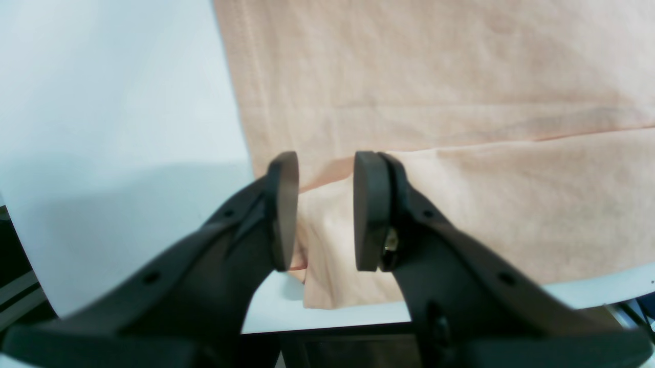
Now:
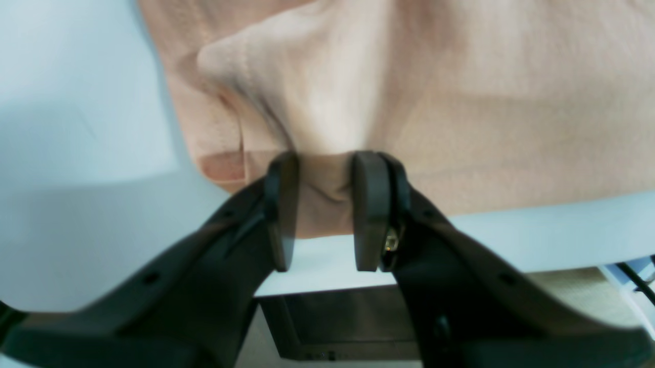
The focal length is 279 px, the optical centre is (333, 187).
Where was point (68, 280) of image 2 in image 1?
hidden
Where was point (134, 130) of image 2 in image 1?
hidden
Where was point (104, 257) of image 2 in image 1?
hidden
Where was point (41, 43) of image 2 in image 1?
[179, 175]
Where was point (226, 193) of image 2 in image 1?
hidden
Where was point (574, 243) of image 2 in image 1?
hidden
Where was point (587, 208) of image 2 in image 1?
hidden
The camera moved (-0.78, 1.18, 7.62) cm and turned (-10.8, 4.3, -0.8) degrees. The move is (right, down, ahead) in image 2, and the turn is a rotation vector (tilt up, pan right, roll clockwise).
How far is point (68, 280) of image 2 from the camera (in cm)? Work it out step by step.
Same point in image 1: hidden, so can't triangulate
Depth ≈ 17.4 cm
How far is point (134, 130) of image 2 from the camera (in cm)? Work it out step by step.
Same point in image 1: hidden, so can't triangulate
Depth ≈ 11.8 cm
